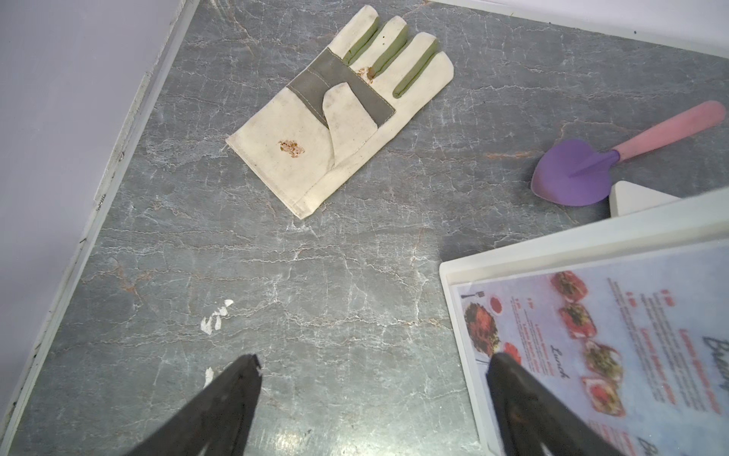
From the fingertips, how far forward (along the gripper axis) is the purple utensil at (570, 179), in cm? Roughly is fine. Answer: 21
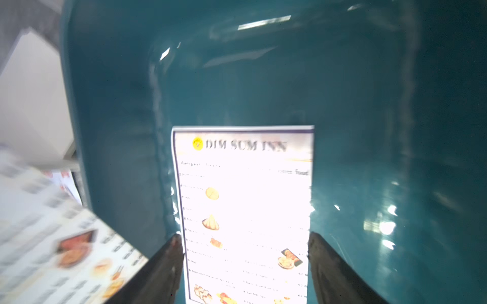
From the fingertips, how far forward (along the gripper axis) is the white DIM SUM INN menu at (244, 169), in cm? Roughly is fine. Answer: 7
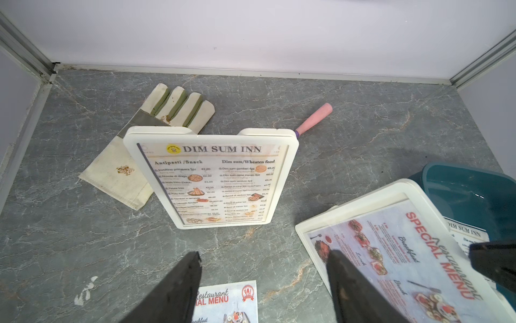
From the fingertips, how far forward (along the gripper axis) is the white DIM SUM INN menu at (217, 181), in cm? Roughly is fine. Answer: 13
